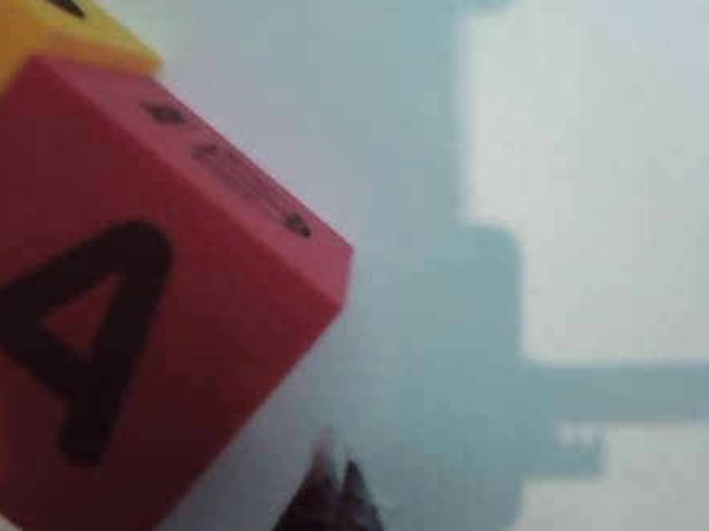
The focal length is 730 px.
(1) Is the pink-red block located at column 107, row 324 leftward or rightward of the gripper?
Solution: left
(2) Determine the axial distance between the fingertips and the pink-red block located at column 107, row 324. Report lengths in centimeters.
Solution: approx. 0.9 cm
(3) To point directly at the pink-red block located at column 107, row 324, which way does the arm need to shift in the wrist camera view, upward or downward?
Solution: up
